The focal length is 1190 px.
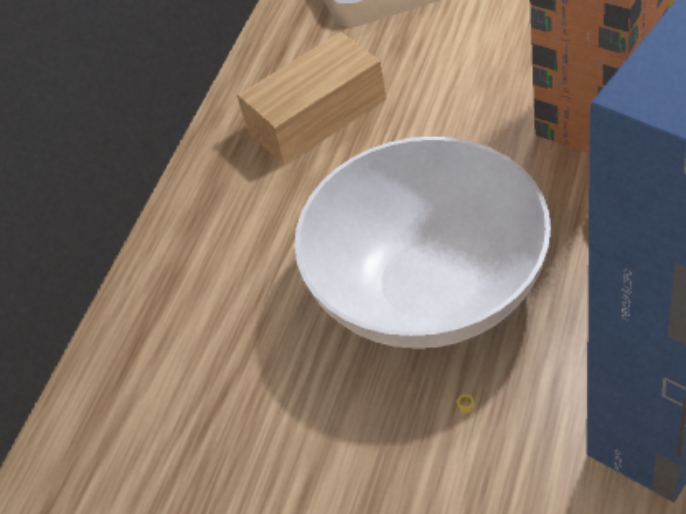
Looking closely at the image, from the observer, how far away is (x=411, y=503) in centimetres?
67.4

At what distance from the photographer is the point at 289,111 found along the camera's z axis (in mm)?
829

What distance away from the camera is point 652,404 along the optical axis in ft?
1.931

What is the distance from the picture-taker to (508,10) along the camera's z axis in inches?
36.29

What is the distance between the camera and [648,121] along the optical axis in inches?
17.54

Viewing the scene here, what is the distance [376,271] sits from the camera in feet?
2.541

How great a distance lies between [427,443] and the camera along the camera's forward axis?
0.696 m

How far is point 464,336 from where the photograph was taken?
27.10 inches
